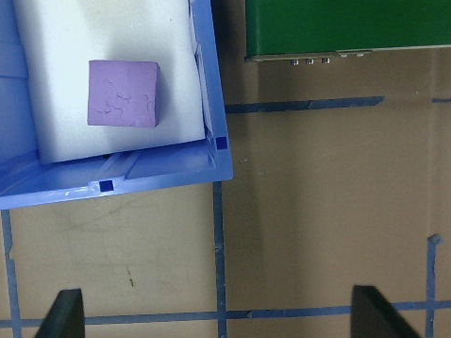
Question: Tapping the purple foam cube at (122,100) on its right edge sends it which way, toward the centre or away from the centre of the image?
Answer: away from the centre

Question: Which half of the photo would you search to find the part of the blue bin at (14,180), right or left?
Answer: left

